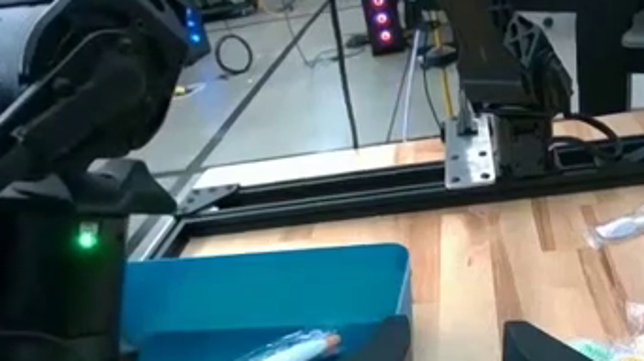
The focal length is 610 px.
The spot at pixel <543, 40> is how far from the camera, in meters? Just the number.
0.539
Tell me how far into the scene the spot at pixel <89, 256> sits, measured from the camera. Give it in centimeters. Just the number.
24.1
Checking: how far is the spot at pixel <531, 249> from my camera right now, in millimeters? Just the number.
508
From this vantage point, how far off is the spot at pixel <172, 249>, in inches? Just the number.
25.6
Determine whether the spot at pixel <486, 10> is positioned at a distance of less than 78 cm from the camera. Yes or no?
yes
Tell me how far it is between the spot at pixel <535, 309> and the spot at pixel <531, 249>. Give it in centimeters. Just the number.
8.3
